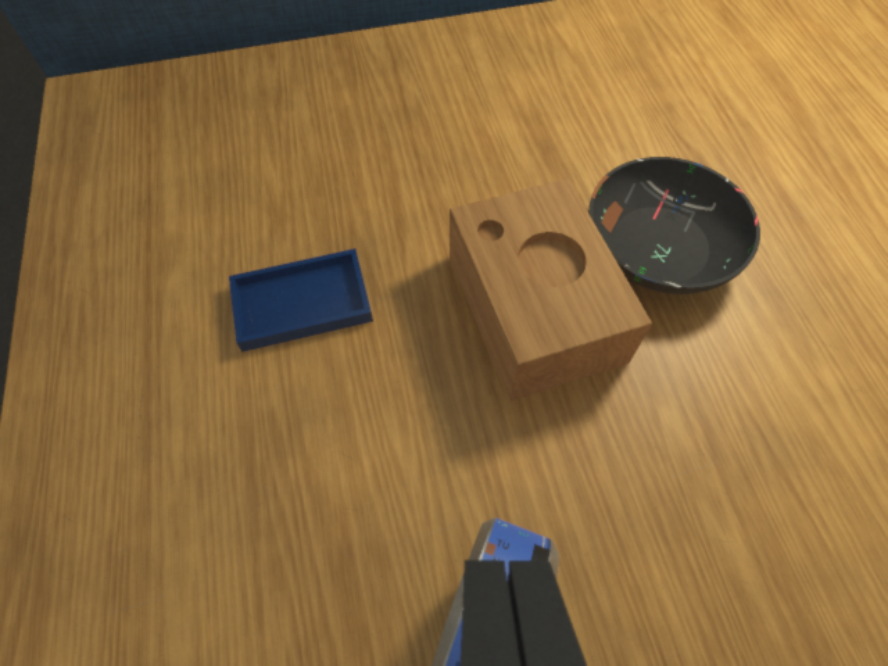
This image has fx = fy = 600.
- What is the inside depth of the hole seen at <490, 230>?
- 6 millimetres
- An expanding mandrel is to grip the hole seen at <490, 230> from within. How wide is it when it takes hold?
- 16 millimetres
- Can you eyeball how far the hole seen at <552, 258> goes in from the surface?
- 8 millimetres
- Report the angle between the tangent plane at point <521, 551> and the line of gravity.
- 50°
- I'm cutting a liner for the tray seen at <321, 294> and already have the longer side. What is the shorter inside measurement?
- 44 millimetres
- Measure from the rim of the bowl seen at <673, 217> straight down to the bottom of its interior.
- 26 millimetres
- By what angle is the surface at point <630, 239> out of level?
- 0°
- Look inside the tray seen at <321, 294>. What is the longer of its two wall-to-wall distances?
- 76 millimetres
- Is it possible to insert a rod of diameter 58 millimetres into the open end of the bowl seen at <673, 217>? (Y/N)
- Y
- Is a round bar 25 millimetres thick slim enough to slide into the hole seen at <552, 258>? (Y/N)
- Y
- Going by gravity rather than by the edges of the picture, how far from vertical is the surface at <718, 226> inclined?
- 50°
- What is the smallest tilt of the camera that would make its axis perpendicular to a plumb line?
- 61°
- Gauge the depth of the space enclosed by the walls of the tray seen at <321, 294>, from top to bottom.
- 8 millimetres
